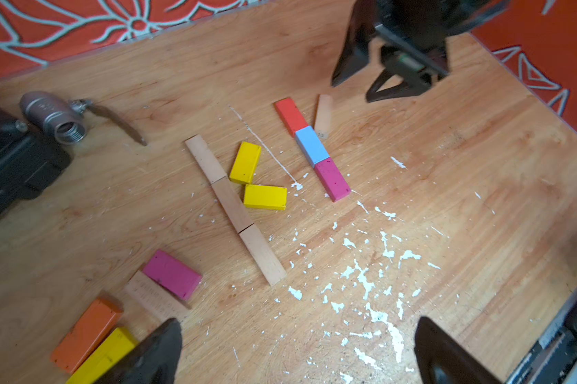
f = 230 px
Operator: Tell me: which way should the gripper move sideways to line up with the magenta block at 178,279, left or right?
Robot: left
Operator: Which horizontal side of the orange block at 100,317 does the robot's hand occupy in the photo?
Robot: right
